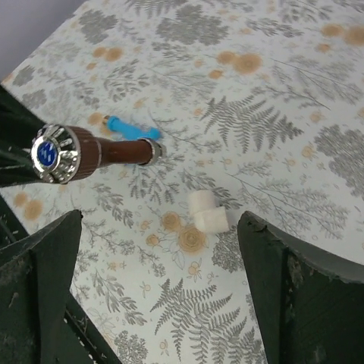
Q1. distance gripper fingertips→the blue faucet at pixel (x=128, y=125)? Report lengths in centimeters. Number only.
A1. 37.7

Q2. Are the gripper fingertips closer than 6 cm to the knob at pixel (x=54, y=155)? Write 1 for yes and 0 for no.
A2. 0

